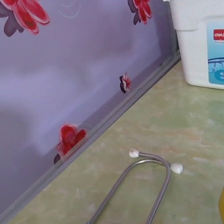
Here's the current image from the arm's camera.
what's the side-to-side gap from the fingers to the metal stethoscope headset near 167,176
Use centimeters. Digits only. Positive means right.
=> 6.7
Looking down the gripper's axis, how far ahead of the tips is the metal stethoscope headset near 167,176 (centimeters)? Digits only.
=> 11.5
